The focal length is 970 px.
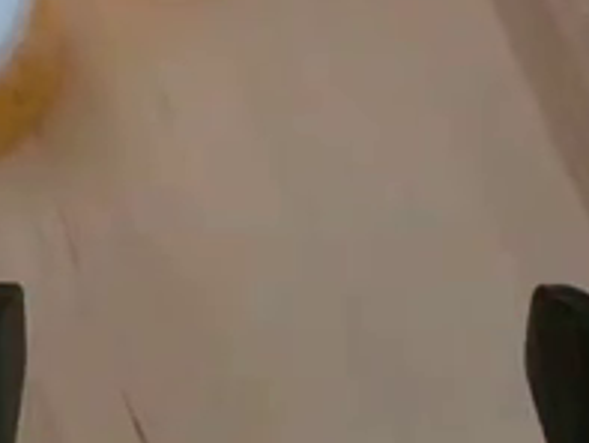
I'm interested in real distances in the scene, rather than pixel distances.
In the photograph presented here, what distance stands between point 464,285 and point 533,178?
0.026m

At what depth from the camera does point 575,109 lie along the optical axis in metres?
0.200

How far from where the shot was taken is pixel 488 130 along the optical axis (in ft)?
0.647

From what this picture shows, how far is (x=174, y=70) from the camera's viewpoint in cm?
19.1

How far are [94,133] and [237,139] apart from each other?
2.8cm

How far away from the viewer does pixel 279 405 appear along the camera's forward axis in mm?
189

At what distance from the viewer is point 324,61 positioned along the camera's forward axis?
194mm

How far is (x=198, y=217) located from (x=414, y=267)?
43 millimetres

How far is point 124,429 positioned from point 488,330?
2.88 inches

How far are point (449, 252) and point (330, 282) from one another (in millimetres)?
24

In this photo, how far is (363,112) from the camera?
19.5 centimetres

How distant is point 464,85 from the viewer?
19.7 centimetres

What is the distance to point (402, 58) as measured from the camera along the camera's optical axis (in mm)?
196

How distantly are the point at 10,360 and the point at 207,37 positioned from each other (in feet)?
0.356

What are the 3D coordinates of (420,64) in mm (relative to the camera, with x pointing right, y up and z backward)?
(25, 32, -197)

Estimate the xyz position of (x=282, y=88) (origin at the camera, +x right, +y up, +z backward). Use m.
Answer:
(-0.003, 0.027, -0.193)

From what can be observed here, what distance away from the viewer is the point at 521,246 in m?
0.197

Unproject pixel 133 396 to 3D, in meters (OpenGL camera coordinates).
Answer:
(-0.031, -0.033, -0.186)
